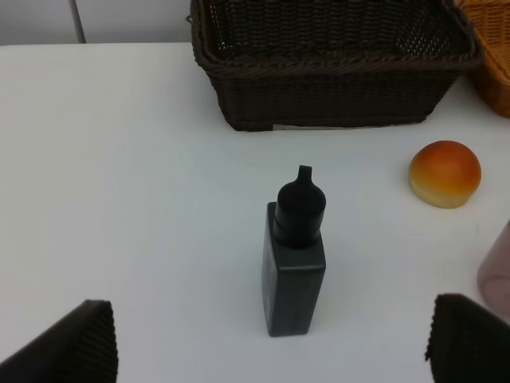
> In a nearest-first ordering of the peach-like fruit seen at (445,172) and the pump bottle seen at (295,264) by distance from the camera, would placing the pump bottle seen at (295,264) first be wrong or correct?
correct
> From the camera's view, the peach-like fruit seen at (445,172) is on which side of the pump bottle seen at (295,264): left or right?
right
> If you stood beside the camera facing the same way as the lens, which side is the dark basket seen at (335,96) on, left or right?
right
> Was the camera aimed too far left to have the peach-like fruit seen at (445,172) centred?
yes
